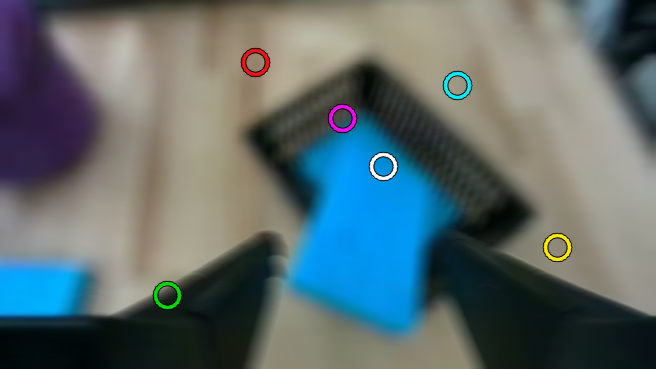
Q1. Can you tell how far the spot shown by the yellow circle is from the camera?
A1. 23.0 cm

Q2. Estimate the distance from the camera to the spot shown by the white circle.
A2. 20.9 cm

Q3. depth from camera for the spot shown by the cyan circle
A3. 29.1 cm

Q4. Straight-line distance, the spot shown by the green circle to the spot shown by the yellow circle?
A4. 25.3 cm

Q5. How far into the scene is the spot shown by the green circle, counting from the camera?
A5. 6.6 cm

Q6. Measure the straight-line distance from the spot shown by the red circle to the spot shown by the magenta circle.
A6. 11.0 cm

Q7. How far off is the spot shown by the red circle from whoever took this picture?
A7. 30.6 cm

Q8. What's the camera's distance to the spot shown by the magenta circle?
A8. 25.9 cm

